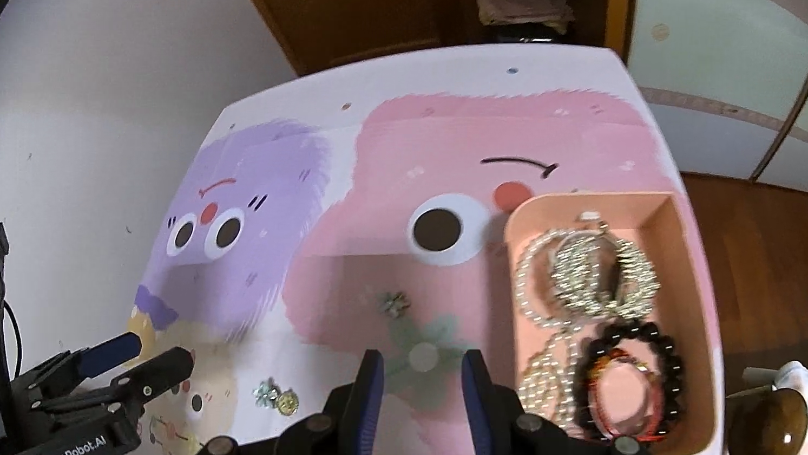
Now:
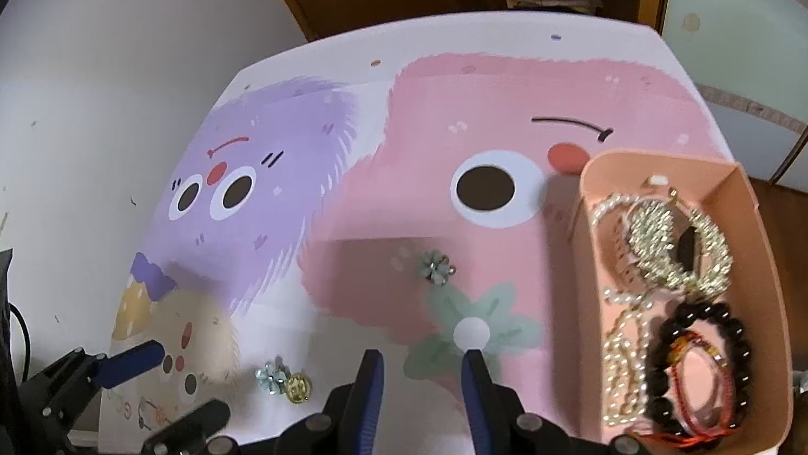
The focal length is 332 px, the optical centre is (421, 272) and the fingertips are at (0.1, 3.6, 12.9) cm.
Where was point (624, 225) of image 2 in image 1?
[550, 261]
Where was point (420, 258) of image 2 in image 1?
[381, 295]
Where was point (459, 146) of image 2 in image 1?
[416, 190]
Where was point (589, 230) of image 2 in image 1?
[518, 267]
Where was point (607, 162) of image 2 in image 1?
[537, 206]
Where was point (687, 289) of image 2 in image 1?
[610, 314]
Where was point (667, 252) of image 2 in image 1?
[590, 283]
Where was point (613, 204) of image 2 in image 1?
[550, 238]
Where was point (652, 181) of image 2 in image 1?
[584, 217]
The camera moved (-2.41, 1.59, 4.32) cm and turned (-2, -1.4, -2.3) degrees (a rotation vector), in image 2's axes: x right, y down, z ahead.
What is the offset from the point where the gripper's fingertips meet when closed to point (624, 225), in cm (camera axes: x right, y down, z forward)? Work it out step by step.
In image 1: (550, 261)
Lens distortion: too large to triangulate
Depth by eye ~ 16.2 cm
Right of the camera ~ 11.6 cm
Down from the camera ~ -2.7 cm
Offset = (right, down, depth) - fingertips = (11.6, -2.7, 16.2) - (0.1, 3.6, 12.9) = (11.5, -6.3, 3.3) cm
Between the fingers? no
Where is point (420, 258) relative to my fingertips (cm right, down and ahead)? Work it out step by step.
In image 1: (381, 295)
Lens distortion: small
With the camera's turn undone = (381, 295) rotated by (2, 1.4, 2.3) degrees = (389, 282)
Shift in x = 389 - 420 = -31 px
Pixels from centre = 389 - 421 = -32 px
Depth = (focal length * move right - pixels from centre * move ahead) / shift = (332 * (-2.41) - (-32) * 4.32) / (-31) = (-800.12 - (-138.24)) / (-31) = -661.88 / (-31) = 21.4 cm
Right of the camera = (x - centre x) * depth / focal length = (420 - 421) * 21.4 / 332 = -0.1 cm
Down from the camera = (y - centre y) * depth / focal length = (258 - 272) * 21.4 / 332 = -0.9 cm
Offset = (right, down, depth) - fingertips = (-0.1, -0.9, 21.4) - (0.1, 3.6, 12.9) = (-0.2, -4.5, 8.5) cm
Between the fingers? no
